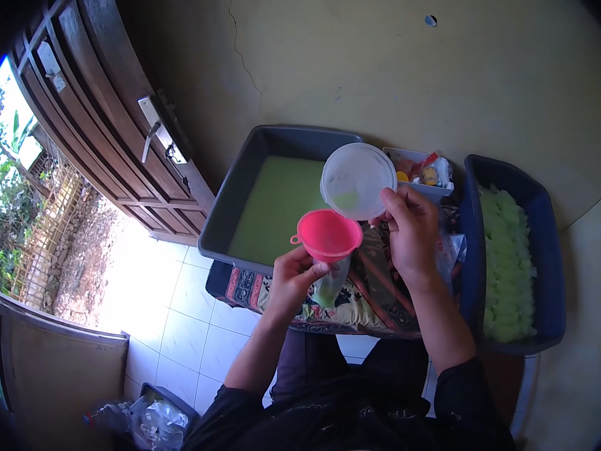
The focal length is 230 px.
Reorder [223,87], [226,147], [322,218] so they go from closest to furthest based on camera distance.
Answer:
[322,218] → [223,87] → [226,147]

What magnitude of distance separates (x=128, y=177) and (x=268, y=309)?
826 mm

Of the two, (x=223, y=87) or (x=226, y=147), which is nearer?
(x=223, y=87)

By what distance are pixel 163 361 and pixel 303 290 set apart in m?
1.29

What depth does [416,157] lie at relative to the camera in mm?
565

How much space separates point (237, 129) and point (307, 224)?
18.95 inches

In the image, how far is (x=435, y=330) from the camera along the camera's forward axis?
281 mm

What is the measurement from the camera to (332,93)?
47.2cm

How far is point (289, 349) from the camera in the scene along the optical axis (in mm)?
552

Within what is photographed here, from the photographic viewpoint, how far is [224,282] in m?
0.53

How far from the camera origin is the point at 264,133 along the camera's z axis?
587 mm

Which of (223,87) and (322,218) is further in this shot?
(223,87)

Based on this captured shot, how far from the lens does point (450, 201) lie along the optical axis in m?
0.56

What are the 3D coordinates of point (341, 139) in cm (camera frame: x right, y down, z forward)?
(10.2, -21.8, 54.9)

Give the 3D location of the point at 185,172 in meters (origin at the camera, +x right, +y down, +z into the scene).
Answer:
(-0.359, -0.166, 0.645)

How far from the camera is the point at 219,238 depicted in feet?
1.62

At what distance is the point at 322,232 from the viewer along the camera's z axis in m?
0.31

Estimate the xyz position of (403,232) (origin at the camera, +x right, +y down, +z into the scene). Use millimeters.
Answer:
(113, 7, 236)

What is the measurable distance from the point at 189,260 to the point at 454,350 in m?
1.40

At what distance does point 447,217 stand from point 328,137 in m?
0.39

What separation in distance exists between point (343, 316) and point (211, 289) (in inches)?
12.80

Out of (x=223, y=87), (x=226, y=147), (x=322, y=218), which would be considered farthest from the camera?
(x=226, y=147)
